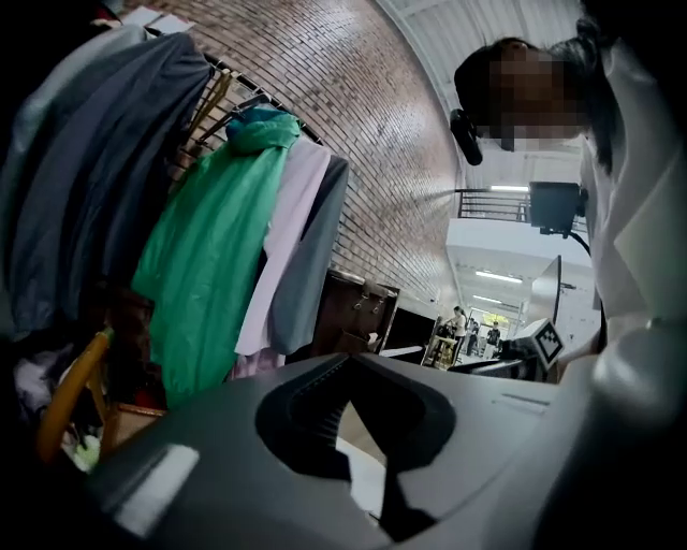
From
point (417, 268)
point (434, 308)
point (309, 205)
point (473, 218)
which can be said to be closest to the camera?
point (309, 205)

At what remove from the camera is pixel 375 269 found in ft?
4.300

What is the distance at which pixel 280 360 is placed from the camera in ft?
1.334

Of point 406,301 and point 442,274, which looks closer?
point 406,301

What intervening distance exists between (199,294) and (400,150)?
1.812m

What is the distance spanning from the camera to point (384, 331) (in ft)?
2.119

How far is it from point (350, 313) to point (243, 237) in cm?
38.3

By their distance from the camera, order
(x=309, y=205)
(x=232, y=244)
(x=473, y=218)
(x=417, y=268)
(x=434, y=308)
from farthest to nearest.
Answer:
(x=473, y=218) → (x=417, y=268) → (x=434, y=308) → (x=309, y=205) → (x=232, y=244)

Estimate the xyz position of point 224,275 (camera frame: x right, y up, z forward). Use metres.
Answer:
(-0.216, -0.002, 0.252)

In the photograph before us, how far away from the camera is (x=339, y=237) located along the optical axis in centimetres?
98.8

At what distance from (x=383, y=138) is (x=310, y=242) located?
1.366 m

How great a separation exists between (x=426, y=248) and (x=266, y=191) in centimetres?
220.8

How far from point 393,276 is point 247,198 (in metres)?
1.450

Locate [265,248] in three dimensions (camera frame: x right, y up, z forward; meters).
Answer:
(-0.162, 0.053, 0.310)

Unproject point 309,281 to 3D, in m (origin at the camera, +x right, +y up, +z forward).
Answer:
(-0.077, -0.016, 0.345)

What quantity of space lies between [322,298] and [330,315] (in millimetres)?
60

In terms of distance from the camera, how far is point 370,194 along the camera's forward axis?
3.649 feet

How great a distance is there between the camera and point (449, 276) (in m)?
3.560

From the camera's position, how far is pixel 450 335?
3.082 meters

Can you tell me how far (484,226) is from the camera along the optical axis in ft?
7.652

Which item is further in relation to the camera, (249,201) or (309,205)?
(309,205)

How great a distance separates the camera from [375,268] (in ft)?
4.289
